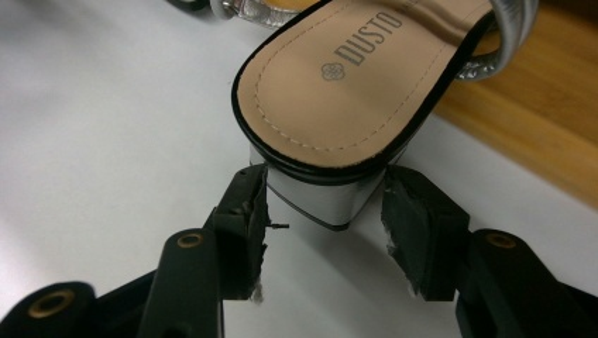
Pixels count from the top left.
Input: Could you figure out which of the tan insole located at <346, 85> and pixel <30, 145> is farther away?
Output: pixel <30, 145>
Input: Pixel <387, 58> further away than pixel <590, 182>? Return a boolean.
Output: false
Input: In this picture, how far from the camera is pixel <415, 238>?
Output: 78 millimetres
